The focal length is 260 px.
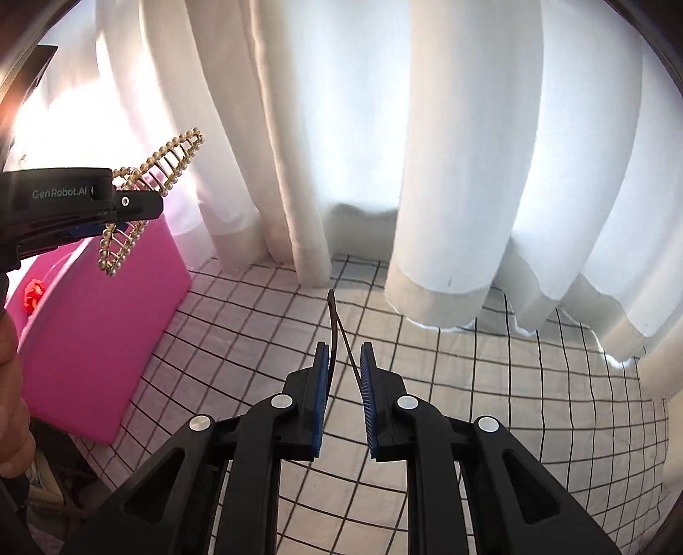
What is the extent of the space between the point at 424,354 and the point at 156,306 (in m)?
0.342

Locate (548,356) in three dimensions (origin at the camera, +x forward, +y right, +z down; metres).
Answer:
(0.244, 0.255, 0.083)

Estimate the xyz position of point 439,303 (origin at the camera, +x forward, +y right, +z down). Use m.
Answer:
(0.249, 0.097, 0.014)

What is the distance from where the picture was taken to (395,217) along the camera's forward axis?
0.306 metres

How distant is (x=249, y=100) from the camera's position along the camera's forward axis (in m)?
0.206

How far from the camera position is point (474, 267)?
0.211m

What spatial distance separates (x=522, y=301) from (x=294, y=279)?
29.7 cm

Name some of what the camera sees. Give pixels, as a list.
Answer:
- thin brown hair tie [337,329]

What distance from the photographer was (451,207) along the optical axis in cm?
17.2

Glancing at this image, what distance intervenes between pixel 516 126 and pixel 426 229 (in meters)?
0.109

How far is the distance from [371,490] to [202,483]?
0.648 ft

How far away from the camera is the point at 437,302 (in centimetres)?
24.8

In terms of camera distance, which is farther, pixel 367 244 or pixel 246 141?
pixel 367 244

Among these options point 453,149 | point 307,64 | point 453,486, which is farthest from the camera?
point 307,64

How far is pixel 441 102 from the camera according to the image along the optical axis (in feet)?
0.405

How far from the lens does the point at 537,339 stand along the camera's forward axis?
261 mm

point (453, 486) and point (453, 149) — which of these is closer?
point (453, 486)

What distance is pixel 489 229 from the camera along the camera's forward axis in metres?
0.178
